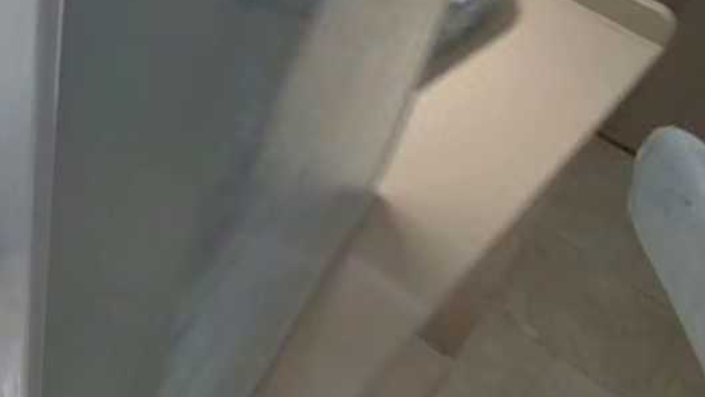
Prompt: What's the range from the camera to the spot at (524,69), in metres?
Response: Approx. 0.756 m

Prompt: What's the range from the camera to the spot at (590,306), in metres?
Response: Approx. 1.871 m

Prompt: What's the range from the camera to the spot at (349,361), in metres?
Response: Approx. 0.480 m

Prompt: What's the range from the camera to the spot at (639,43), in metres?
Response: Approx. 0.811 m

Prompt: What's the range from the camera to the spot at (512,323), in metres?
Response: Approx. 1.816 m

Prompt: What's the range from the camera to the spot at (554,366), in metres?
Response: Approx. 1.772 m

